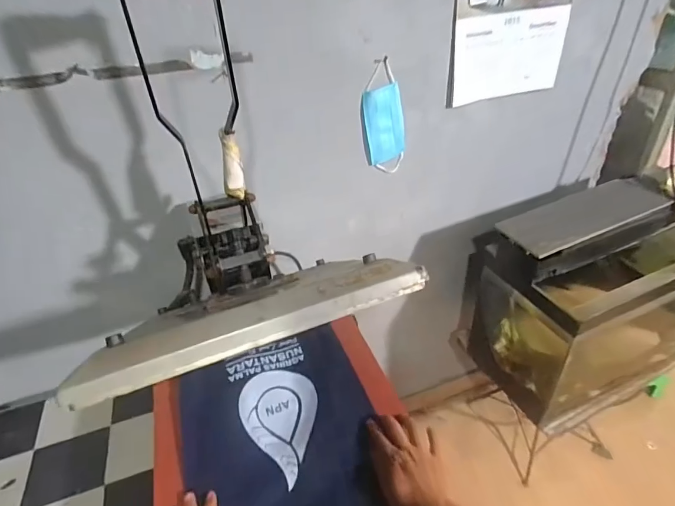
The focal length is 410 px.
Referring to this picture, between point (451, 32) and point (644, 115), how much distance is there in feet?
3.746

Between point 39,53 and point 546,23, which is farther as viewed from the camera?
point 546,23

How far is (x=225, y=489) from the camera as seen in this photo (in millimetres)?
585

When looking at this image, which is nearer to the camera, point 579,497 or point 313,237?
point 313,237

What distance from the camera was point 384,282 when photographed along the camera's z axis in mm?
436

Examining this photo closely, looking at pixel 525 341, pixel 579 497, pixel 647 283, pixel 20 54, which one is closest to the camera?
pixel 20 54

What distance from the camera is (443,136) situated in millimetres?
1025

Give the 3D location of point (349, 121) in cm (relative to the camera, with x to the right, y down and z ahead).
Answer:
(3.1, -33.7, 104.1)

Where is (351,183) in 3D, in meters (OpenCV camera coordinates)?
(0.040, -0.190, 1.119)

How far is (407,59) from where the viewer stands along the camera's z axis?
0.928 meters

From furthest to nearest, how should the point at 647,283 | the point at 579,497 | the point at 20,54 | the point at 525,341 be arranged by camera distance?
the point at 579,497, the point at 525,341, the point at 647,283, the point at 20,54

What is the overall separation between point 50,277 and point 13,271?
0.077 meters

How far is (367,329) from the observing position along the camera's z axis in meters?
1.363

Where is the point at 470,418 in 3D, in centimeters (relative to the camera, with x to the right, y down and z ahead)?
(52.8, 65.7, 161.8)

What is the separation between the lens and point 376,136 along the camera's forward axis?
0.950 metres

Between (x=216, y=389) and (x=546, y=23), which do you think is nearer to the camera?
(x=216, y=389)

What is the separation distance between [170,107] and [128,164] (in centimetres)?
14.7

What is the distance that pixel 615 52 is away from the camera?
3.664 ft

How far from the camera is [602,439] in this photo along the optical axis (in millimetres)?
1592

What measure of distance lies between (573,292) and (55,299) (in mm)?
1396

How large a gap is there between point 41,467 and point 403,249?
37.24 inches

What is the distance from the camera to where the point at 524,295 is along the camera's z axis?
100.4cm

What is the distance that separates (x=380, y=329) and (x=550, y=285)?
0.540 metres
